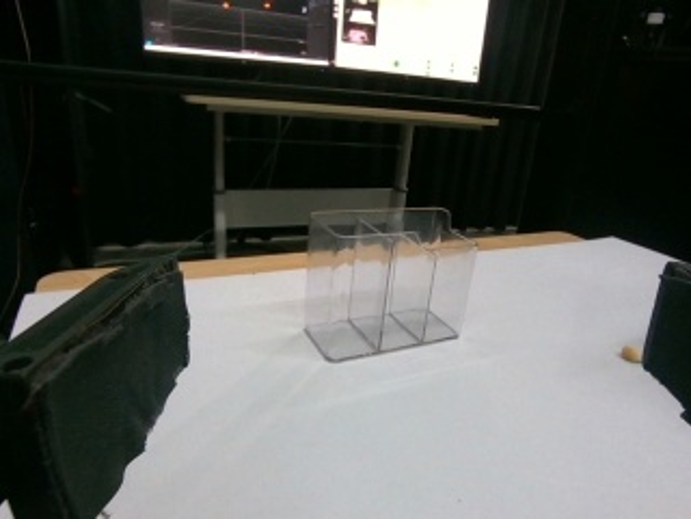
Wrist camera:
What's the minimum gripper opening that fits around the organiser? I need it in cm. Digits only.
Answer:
13.3
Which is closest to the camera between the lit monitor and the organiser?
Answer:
organiser
